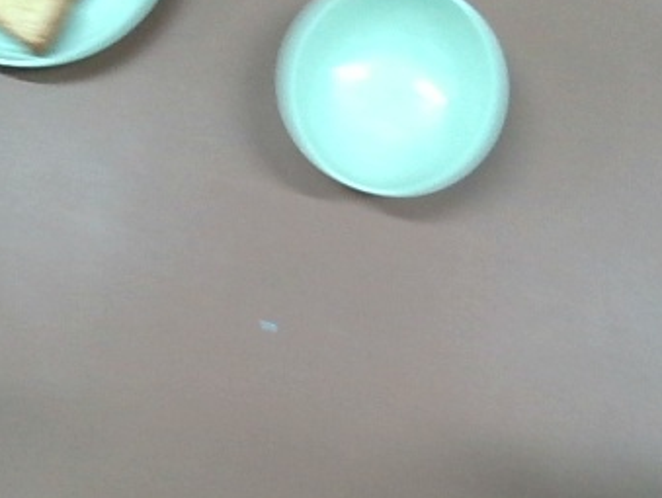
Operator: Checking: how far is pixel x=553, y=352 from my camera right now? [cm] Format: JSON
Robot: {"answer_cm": 52.1}
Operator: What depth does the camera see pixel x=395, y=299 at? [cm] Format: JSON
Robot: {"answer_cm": 52.0}
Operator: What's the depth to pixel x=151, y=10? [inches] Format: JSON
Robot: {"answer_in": 20.8}
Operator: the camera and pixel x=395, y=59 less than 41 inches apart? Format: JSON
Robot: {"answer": true}
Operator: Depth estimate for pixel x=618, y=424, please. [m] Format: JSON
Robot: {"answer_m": 0.519}
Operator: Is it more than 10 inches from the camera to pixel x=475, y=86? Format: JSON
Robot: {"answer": true}
